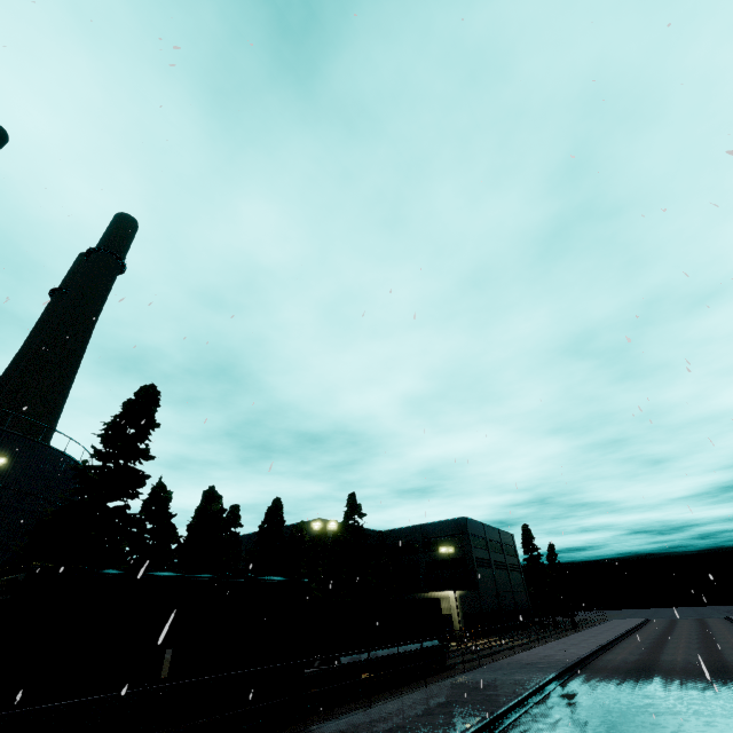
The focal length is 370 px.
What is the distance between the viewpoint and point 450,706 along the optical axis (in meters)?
15.8

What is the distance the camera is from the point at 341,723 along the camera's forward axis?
14.2 meters

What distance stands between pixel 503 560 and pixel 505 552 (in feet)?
7.33

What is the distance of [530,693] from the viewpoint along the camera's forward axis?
17.4m

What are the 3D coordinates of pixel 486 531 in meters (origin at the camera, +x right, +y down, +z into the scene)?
(20.42, 28.24, 62.53)

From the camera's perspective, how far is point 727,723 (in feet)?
42.0

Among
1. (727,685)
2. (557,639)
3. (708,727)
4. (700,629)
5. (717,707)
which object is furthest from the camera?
(700,629)

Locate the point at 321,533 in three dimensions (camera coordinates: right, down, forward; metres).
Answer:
(-5.46, 20.12, 44.25)

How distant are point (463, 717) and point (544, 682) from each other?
8.41 metres

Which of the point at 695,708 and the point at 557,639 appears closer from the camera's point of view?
the point at 695,708

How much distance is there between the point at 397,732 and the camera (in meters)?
12.8

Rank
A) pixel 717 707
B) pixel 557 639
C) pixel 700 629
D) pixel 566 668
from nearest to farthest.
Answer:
pixel 717 707 < pixel 566 668 < pixel 557 639 < pixel 700 629

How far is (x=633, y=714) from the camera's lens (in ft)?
47.1

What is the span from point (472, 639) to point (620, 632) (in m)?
17.4

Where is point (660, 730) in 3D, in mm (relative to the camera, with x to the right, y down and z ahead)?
(10026, 12410, 12508)

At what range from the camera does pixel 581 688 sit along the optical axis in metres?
18.8

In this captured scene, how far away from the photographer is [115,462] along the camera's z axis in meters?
22.4

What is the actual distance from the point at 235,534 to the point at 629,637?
5003cm

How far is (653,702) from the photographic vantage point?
51.7 ft

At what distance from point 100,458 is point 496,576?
59600mm

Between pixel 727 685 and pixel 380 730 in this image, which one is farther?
pixel 727 685

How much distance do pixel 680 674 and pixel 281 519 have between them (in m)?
36.3

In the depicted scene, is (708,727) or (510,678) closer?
(708,727)
